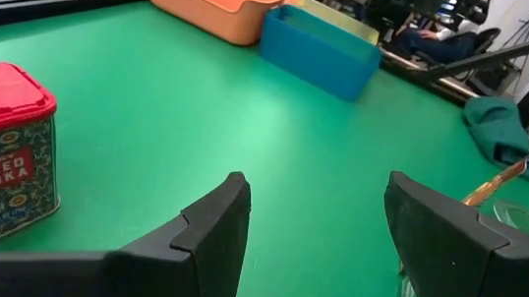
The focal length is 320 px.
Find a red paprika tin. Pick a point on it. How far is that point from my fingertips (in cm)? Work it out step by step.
Where the fingertips would meet: pixel (316, 189), depth ≈ 11.0 cm
Red paprika tin: pixel (5, 154), depth ≈ 15.3 cm
Forward = object depth − fingertip depth = 15.3 − 11.0 = 4.3 cm
Right of the fingertips ≈ -14.7 cm
Down from the fingertips ≈ -0.9 cm
Distance = √(forward² + right² + down²) = √(4.3² + (-14.7)² + (-0.9)²) = 15.3 cm
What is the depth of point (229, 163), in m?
0.295
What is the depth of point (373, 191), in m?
0.347
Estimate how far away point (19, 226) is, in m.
0.183
